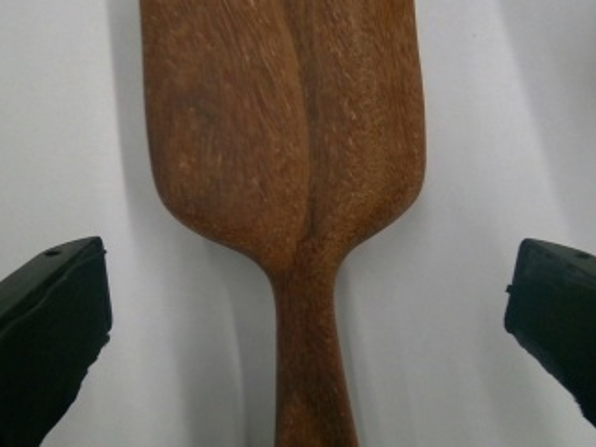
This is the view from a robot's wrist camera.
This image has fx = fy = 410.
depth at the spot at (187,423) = 13 centimeters.
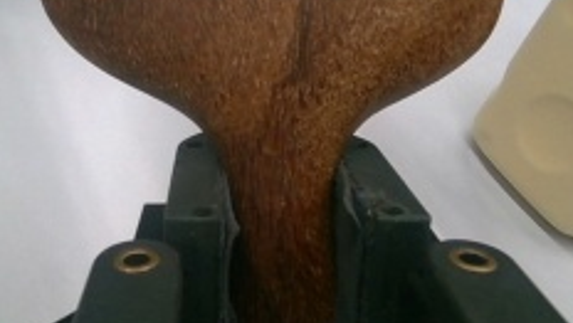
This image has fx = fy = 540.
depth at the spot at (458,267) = 7 centimeters.
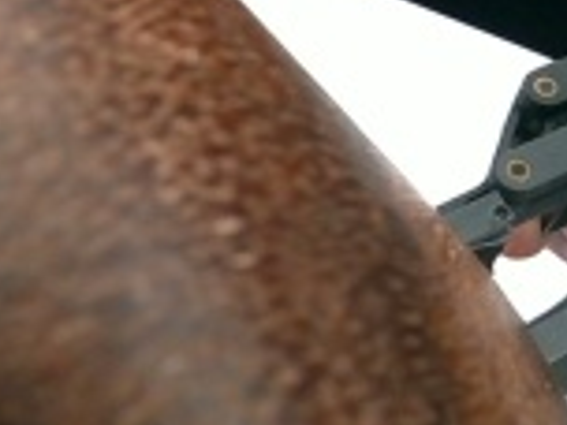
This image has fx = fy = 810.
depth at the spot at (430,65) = 46 centimeters.
